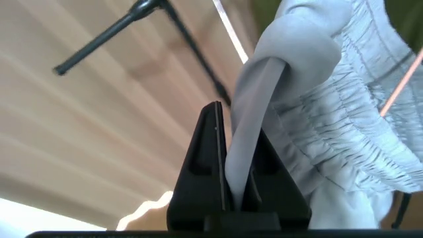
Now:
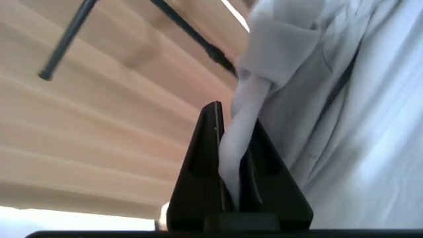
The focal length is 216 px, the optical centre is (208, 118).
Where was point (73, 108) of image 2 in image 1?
[64, 101]
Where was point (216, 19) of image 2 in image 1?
[224, 56]
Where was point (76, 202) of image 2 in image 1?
[29, 196]
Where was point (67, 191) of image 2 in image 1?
[23, 182]
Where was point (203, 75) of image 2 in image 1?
[199, 100]
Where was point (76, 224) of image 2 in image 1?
[22, 221]
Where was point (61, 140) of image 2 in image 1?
[39, 129]
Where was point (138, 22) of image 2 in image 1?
[155, 40]
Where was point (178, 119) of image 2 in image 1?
[162, 135]
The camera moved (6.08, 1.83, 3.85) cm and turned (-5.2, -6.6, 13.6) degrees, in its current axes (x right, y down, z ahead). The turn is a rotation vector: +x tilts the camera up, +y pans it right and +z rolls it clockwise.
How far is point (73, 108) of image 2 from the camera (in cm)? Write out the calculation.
Match in image 1: (64, 101)
Lens distortion: small
Without the rotation = (64, 101) rotated by (5.2, 6.6, -13.6) degrees = (95, 113)
Disparity in x = 95 - 73 = 22 px
Pixels from centre = 95 - 208 = -113 px
Depth = (focal length * move right - pixels from centre * move ahead) / disparity = (216 * 6.08 - (-113) * 3.85) / 22 = (1313.28 - (-435.05)) / 22 = 1748.33 / 22 = 79.5 cm
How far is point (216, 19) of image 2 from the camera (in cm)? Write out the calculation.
Match in image 1: (224, 56)
Lens distortion: small
Without the rotation = (224, 56) rotated by (5.2, 6.6, -13.6) degrees = (232, 28)
Disparity in x = 232 - 216 = 16 px
Pixels from centre = 232 - 208 = 24 px
Depth = (focal length * move right - pixels from centre * move ahead) / disparity = (216 * 6.08 - 24 * 3.85) / 16 = (1313.28 - 92.4) / 16 = 1220.88 / 16 = 76.3 cm
